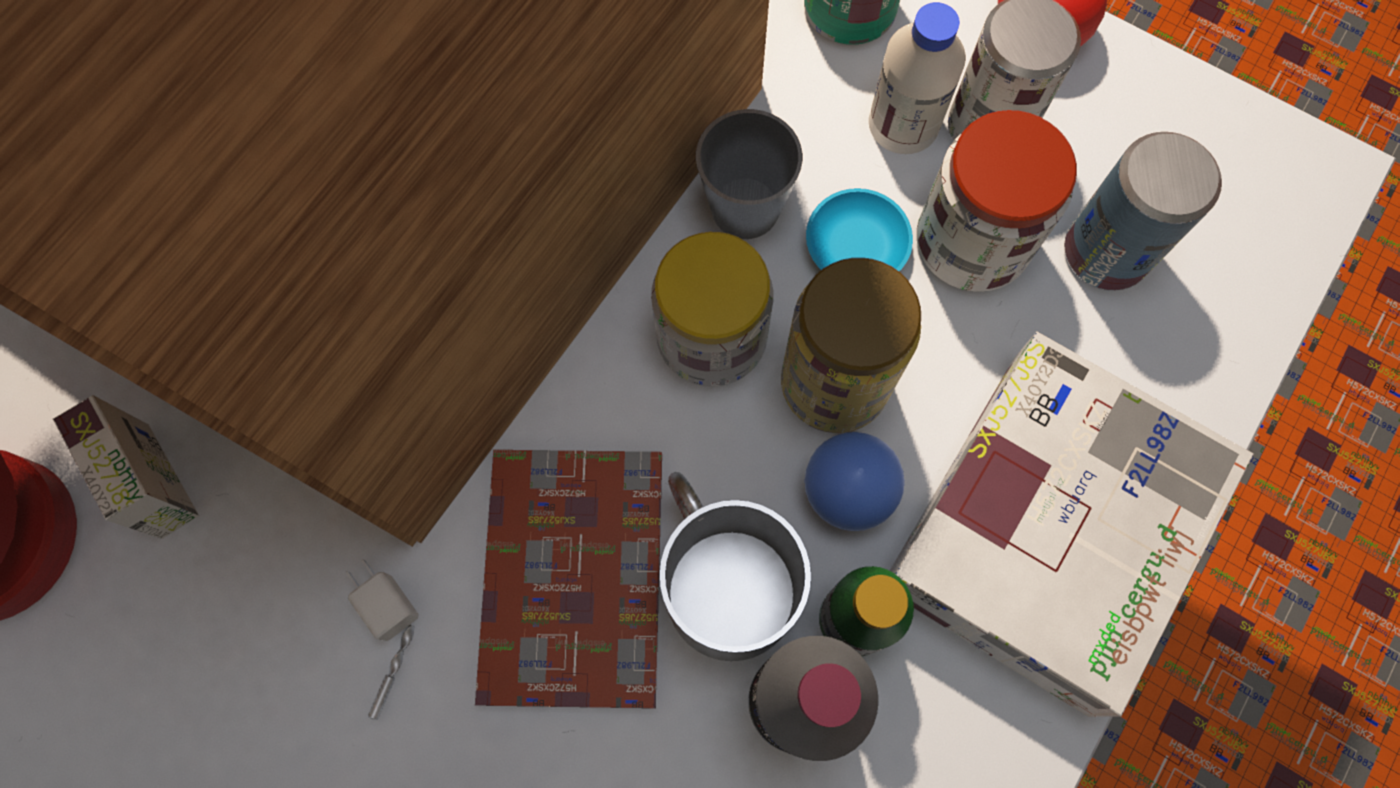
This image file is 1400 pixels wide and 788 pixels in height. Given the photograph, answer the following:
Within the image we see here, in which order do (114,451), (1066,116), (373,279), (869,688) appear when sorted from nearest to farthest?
1. (373,279)
2. (869,688)
3. (114,451)
4. (1066,116)

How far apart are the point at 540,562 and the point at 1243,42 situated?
1.652 m

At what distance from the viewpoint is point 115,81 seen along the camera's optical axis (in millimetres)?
302

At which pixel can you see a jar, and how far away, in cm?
(996,200), 69.8 cm

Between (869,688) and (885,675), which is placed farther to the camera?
(885,675)

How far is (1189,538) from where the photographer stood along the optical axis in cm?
69.2

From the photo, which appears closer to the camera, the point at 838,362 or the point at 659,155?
the point at 838,362

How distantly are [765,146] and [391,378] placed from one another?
35.3 centimetres

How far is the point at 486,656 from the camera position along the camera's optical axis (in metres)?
0.725

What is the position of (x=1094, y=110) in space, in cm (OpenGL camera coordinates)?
(31.0, 22.2, -85.1)

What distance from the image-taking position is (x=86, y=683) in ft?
2.396

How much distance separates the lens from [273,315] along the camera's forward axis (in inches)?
17.16

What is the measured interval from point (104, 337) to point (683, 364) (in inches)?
17.12

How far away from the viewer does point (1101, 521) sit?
2.282ft

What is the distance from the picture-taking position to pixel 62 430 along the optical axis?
2.307 feet

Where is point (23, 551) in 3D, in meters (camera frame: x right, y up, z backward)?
(-0.450, -0.105, -0.721)

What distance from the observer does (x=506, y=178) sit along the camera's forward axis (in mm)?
550

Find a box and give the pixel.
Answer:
(1070, 526)

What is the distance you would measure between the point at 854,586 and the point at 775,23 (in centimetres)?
47.3
